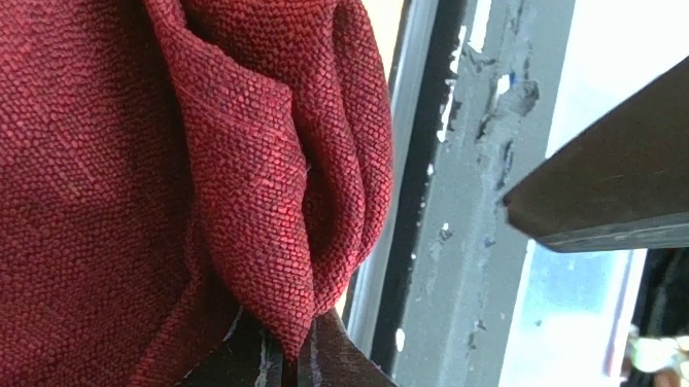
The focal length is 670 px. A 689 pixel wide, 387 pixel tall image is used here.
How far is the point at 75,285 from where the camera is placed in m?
0.102

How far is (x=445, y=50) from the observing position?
232 millimetres

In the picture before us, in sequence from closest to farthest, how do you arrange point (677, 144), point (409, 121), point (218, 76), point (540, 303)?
point (218, 76), point (677, 144), point (409, 121), point (540, 303)

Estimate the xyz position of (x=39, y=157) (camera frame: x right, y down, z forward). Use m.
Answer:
(-0.043, -0.005, 0.090)

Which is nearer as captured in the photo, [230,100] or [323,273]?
[230,100]

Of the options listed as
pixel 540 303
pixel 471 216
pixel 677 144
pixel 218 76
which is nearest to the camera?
pixel 218 76

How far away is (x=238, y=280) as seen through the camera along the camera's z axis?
10.2 centimetres

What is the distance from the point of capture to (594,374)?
54.4cm

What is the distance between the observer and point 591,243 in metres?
0.111

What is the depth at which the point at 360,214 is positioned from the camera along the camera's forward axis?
112mm

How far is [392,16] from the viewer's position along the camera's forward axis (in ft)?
0.633

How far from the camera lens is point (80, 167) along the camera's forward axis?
0.319 ft

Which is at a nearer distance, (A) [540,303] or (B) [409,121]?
(B) [409,121]

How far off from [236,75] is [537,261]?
0.918ft

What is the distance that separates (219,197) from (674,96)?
0.080 metres

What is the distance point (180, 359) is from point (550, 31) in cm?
24.0

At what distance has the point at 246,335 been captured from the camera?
11.0 centimetres

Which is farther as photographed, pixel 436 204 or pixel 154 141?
pixel 436 204

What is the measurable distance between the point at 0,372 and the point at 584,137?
10.4cm

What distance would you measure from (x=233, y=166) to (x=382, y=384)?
3.7cm

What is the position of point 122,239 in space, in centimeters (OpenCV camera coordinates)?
(-3.7, 0.8, 10.8)

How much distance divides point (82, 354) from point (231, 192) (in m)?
0.037

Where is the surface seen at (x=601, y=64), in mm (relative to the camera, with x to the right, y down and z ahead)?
(149, -75, 403)
